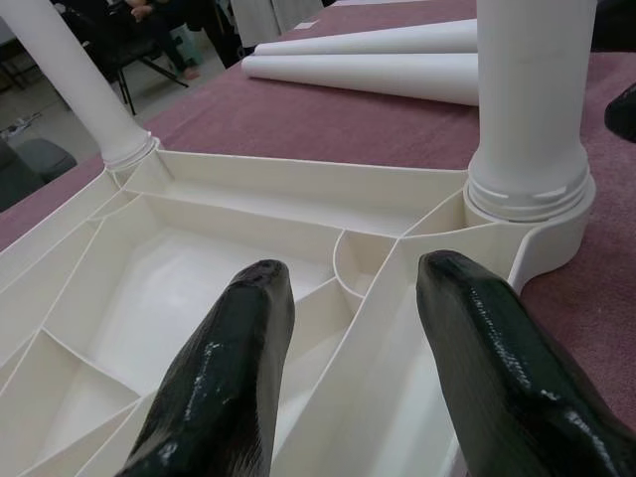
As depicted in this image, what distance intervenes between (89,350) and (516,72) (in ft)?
0.893

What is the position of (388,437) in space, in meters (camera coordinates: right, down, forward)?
(0.026, 0.075, 0.154)

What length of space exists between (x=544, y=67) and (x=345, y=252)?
115 mm

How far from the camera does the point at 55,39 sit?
35.4 centimetres

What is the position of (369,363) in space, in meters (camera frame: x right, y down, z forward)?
(0.021, 0.052, 0.171)

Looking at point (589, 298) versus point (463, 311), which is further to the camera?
point (589, 298)

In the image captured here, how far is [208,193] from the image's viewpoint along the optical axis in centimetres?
34.8

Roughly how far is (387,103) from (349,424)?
0.973ft

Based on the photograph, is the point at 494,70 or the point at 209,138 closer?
the point at 494,70

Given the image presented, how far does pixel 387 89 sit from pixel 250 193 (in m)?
0.165

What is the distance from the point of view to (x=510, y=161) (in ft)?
0.566

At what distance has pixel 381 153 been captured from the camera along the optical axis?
0.316m

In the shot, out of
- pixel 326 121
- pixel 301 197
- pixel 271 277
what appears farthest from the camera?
pixel 326 121

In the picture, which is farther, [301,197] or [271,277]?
[301,197]

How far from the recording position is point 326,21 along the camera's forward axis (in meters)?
0.654

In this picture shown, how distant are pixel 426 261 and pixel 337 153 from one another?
0.260 m

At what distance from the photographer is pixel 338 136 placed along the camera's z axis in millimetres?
363

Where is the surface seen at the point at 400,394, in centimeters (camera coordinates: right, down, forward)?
(3.2, 6.2, 16.3)

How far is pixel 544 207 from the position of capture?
17.2 centimetres

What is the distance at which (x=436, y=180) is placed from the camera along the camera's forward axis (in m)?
0.213

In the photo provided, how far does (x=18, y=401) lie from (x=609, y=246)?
0.982 ft

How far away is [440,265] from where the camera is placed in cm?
8.6

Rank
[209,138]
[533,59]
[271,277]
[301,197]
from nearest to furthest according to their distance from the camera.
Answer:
[271,277]
[533,59]
[301,197]
[209,138]
